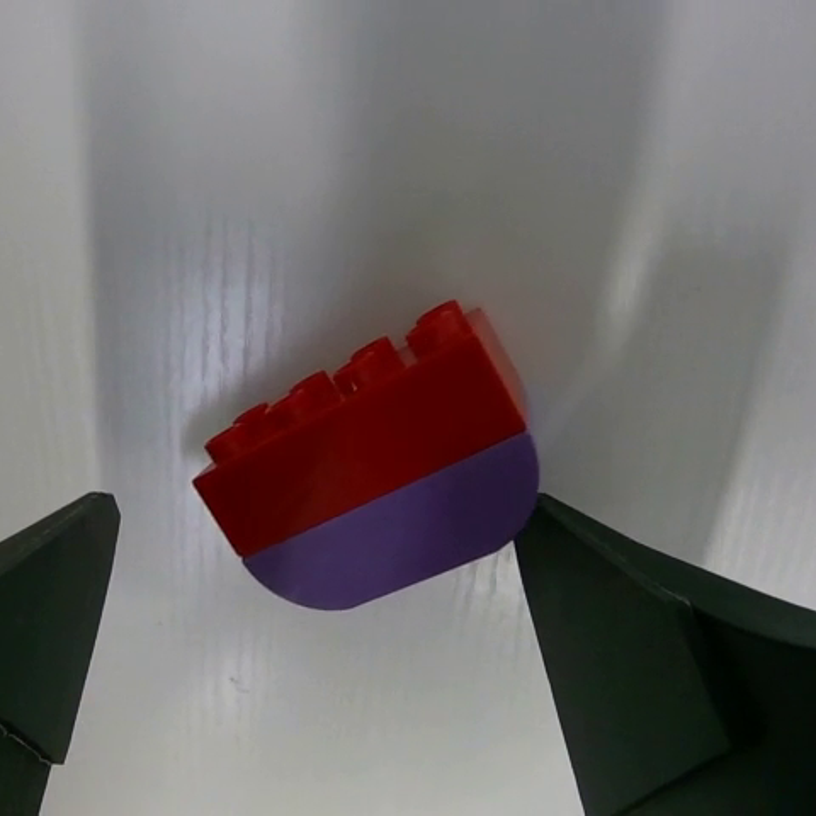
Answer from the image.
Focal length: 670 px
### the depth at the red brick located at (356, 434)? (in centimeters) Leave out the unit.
12

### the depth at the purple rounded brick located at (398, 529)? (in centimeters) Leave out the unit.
12

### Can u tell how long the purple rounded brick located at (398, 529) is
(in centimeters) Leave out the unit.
6

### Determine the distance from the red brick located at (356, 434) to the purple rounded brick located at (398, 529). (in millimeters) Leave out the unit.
20

